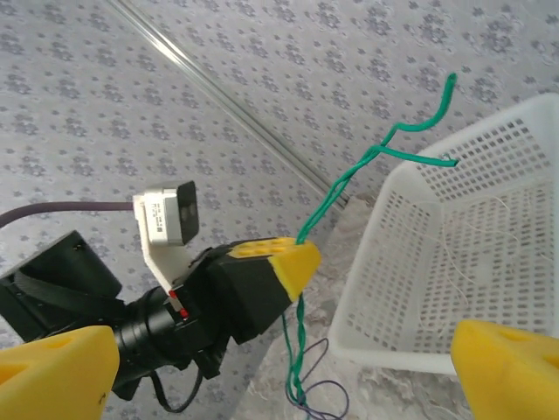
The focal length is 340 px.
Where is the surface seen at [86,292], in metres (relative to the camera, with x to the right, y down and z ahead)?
(-0.137, 0.058, 0.238)

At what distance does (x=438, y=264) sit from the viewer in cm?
50.7

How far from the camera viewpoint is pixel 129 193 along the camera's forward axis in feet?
2.440

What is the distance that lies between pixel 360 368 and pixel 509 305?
226 millimetres

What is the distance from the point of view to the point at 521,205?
0.456 m

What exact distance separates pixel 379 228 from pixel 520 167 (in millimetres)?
208

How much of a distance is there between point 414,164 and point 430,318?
9.71 inches

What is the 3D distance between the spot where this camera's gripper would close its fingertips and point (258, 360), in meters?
0.782

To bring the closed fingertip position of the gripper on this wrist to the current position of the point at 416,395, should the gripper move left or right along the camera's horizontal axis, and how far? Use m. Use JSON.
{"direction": "right", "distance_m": 0.162}

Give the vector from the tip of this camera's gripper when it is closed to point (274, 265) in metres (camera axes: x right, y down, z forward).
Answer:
(-0.005, 0.001, 0.134)

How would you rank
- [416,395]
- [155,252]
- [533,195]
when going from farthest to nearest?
[533,195] > [416,395] > [155,252]

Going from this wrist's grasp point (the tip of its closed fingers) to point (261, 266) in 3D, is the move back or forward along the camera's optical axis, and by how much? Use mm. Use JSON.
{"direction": "forward", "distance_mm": 134}

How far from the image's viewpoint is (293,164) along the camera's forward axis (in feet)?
3.078

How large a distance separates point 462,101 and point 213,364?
574 mm

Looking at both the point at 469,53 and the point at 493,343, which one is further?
the point at 469,53

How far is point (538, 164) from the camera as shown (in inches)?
17.74

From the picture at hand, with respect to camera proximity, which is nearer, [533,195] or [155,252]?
[155,252]

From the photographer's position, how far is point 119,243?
0.713 metres

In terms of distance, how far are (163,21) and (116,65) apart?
0.149 meters

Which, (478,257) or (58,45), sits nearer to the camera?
(478,257)

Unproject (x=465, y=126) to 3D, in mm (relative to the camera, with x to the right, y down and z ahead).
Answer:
(331, -151, 608)

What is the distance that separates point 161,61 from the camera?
83.2 centimetres

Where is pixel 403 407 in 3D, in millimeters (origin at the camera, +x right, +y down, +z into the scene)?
(149, 238, 409)

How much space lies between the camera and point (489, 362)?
0.078 metres

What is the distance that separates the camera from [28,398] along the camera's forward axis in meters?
0.064

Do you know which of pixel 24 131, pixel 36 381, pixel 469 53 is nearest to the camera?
pixel 36 381

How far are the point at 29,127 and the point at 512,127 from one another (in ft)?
2.776
